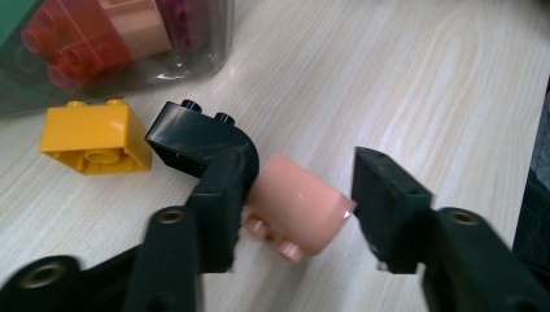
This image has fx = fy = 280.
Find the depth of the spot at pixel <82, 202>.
13.1 centimeters
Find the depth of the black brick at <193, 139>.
11.4 centimeters
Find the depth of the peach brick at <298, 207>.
9.3 centimeters
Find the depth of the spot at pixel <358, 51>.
17.6 centimeters
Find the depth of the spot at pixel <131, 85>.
14.5 centimeters
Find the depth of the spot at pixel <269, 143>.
14.9 centimeters
